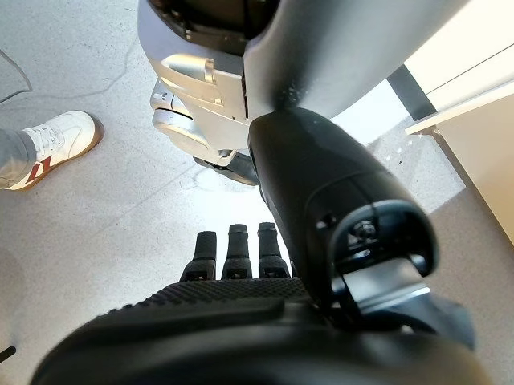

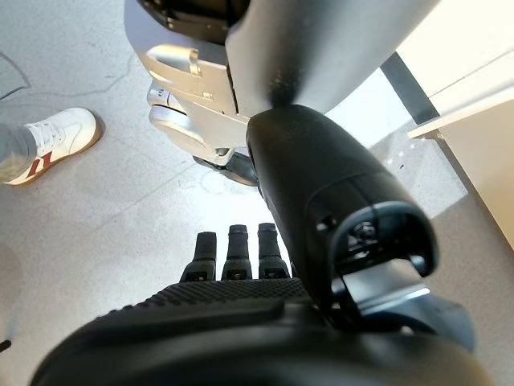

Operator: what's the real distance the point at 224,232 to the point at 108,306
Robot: 39.4 centimetres
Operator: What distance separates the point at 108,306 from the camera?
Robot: 71.5 centimetres
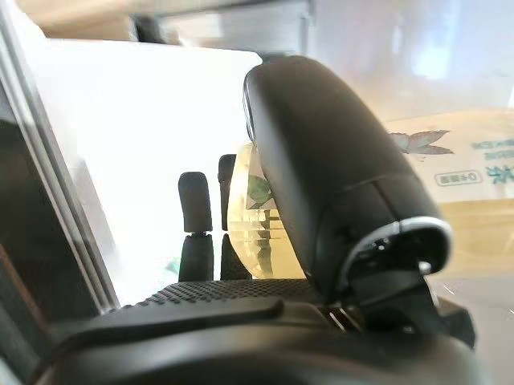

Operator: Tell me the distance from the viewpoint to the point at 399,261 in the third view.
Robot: 5.2 centimetres
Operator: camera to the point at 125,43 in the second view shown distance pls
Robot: 79.9 centimetres
